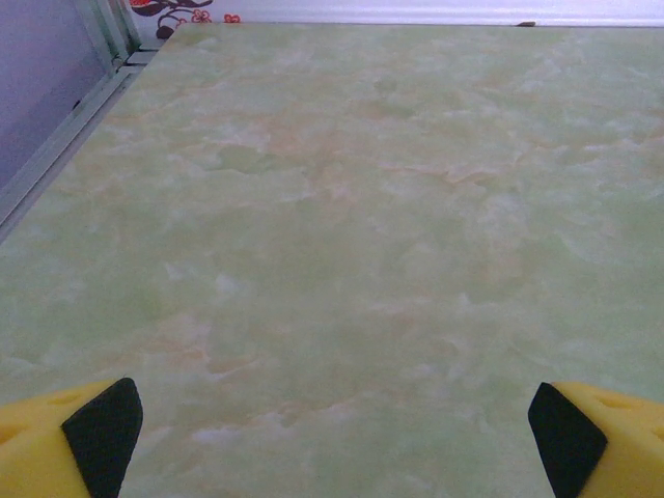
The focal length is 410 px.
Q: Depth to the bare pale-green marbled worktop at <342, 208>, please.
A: Around 23.3 cm.
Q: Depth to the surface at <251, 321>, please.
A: Around 18.8 cm.
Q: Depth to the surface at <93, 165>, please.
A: Around 26.6 cm.
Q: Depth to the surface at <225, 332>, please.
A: Around 18.5 cm.
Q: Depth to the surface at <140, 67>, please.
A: Around 38.0 cm.
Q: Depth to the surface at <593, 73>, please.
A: Around 32.2 cm.
